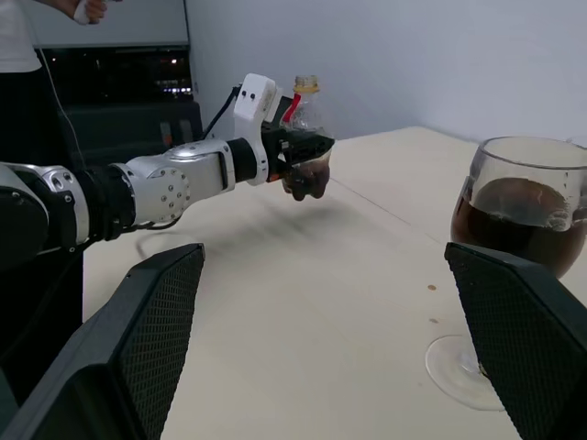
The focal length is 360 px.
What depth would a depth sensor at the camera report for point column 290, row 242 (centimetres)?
42.5
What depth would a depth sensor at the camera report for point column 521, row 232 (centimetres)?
18.5
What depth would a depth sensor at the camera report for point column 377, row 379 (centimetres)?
26.0
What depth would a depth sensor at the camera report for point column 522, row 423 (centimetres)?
7.1
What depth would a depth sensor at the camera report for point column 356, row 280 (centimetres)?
36.1
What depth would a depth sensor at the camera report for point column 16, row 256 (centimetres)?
23.7
